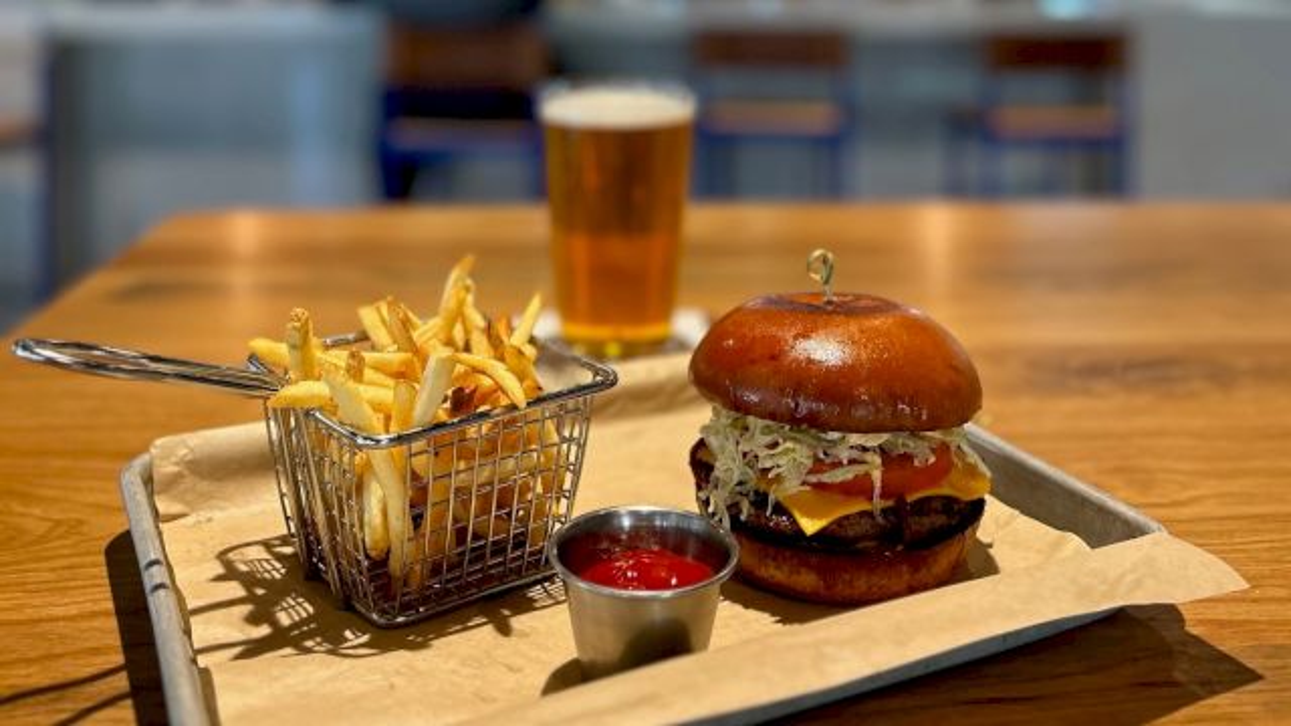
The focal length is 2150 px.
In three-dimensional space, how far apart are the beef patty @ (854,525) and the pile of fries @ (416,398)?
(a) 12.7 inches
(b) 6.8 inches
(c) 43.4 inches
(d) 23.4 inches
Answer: (b) 6.8 inches
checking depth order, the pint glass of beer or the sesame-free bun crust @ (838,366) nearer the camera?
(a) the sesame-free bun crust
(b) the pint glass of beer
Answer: (a) the sesame-free bun crust
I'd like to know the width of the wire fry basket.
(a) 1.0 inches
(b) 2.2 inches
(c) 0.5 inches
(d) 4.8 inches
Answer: (d) 4.8 inches
